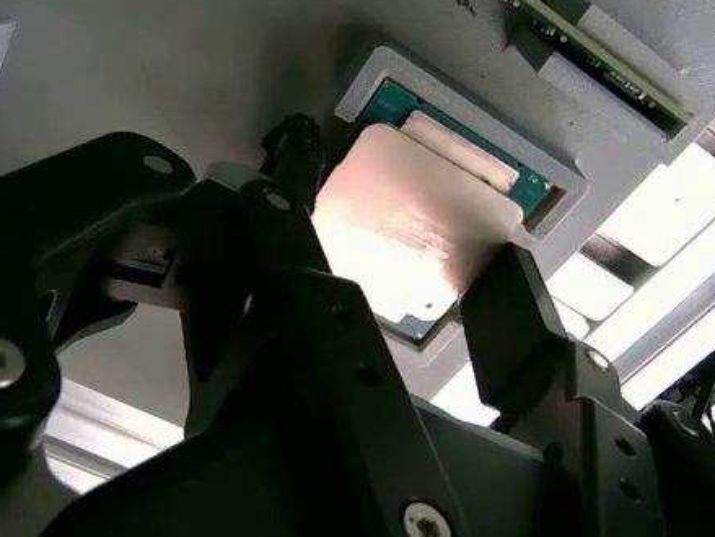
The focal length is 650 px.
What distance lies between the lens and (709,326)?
0.190 metres

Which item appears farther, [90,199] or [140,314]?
[140,314]

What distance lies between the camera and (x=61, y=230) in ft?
0.286

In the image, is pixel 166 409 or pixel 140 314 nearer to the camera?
pixel 140 314

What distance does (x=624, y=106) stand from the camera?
0.402 ft

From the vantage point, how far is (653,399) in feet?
0.675

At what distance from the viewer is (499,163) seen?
0.462ft

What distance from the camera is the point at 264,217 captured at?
0.110 m

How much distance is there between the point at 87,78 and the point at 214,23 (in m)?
0.032

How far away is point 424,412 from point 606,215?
3.73 inches

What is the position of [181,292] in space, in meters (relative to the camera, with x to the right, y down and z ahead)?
(-0.031, 0.004, 0.112)

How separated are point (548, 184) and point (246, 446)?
0.319 ft

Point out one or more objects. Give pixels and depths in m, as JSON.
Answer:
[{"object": "long green memory stick", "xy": [523, 10], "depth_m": 0.118}, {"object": "cpu", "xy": [399, 222], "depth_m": 0.146}]

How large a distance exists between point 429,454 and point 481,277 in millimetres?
86

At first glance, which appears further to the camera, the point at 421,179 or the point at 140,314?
the point at 140,314

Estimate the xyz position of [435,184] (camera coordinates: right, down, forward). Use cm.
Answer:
(1.7, -1.8, 14.1)

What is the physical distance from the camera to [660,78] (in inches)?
4.73

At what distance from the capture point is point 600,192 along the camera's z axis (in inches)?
6.20
